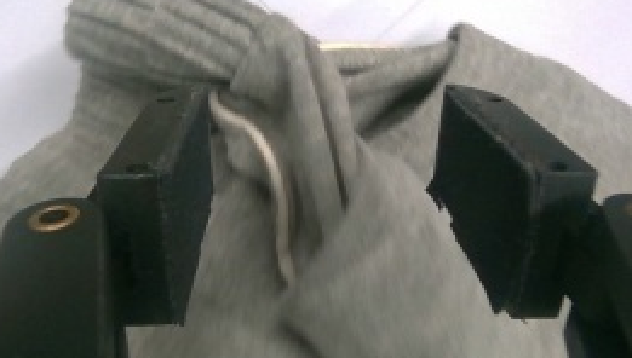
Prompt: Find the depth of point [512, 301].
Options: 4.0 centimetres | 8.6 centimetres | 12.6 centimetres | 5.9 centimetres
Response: 8.6 centimetres

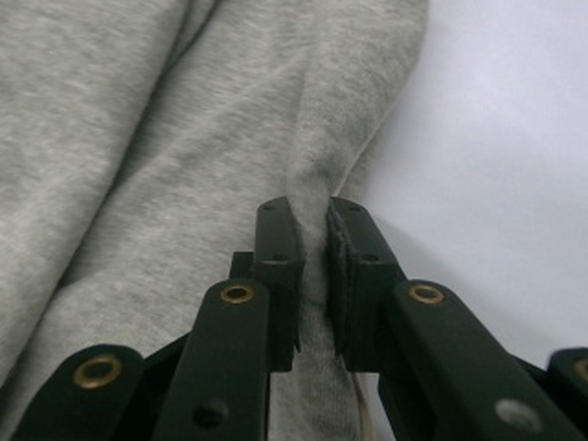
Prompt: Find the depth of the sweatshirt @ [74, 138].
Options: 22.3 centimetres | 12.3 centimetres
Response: 12.3 centimetres

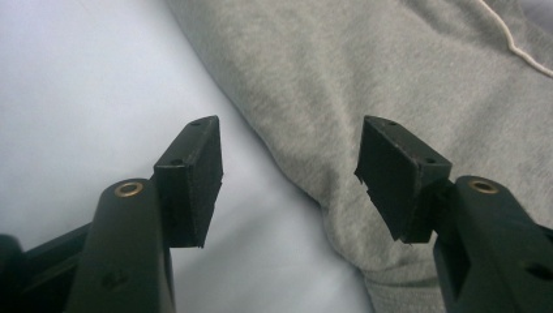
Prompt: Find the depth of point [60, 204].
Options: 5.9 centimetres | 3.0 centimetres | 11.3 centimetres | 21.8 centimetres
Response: 11.3 centimetres

